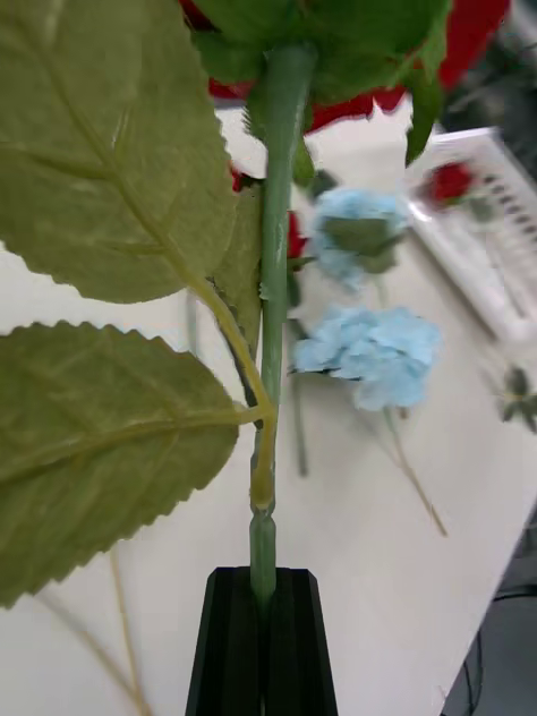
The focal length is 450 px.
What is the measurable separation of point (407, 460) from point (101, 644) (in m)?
0.371

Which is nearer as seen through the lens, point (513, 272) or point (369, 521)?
point (369, 521)

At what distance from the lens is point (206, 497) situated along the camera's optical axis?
398mm

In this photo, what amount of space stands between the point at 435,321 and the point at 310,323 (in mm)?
247

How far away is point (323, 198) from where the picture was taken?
1.822 feet

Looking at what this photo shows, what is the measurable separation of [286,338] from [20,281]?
280 millimetres

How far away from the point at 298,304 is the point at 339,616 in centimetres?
34.5

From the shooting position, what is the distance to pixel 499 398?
2.249 ft

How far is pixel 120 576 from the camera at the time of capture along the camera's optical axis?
339 millimetres

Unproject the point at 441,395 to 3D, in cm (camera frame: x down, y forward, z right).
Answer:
(5.3, 61.8, 24.0)

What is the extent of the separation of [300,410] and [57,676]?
1.008 feet

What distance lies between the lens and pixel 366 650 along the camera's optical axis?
0.407 m

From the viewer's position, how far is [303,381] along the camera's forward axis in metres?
0.510

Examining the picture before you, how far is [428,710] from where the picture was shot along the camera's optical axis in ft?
1.351

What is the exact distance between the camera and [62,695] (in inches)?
11.50

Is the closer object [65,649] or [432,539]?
[65,649]

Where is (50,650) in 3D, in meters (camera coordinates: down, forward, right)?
(0.201, 0.299, -0.149)

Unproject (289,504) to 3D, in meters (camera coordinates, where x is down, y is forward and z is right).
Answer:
(0.143, 0.434, 0.020)

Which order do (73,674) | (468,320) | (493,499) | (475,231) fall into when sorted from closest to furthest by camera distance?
(73,674) < (493,499) < (468,320) < (475,231)

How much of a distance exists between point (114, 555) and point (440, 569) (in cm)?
35.2

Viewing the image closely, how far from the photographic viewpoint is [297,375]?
20.01 inches

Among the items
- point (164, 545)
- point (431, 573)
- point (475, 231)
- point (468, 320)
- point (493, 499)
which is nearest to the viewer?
point (164, 545)
